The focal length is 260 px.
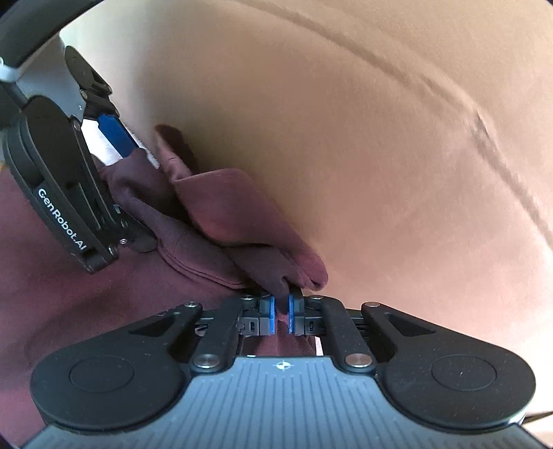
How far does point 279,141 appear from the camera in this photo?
0.534 feet

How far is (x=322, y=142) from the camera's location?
0.469ft

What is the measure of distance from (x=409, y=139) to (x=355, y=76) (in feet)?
0.134

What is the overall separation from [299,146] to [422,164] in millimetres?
76

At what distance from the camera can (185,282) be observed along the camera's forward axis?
0.165m

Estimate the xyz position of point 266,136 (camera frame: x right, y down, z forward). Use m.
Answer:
(-0.011, -0.064, 0.167)

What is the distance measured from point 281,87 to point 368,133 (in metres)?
0.059

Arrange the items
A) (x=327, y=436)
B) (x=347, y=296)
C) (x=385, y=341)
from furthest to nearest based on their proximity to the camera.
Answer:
(x=347, y=296), (x=385, y=341), (x=327, y=436)

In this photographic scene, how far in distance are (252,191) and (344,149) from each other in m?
0.057

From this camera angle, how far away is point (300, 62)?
12.1cm

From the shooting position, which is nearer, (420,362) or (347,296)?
(420,362)

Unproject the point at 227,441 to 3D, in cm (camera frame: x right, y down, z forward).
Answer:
(-1.0, 3.8, 3.5)

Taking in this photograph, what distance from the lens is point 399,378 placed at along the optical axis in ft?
0.161

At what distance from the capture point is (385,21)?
0.082 m

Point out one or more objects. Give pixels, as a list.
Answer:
- maroon hoodie (86,294)

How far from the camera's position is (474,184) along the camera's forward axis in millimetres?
98

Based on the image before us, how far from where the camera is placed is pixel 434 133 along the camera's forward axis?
0.326 feet

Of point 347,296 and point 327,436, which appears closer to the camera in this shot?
point 327,436
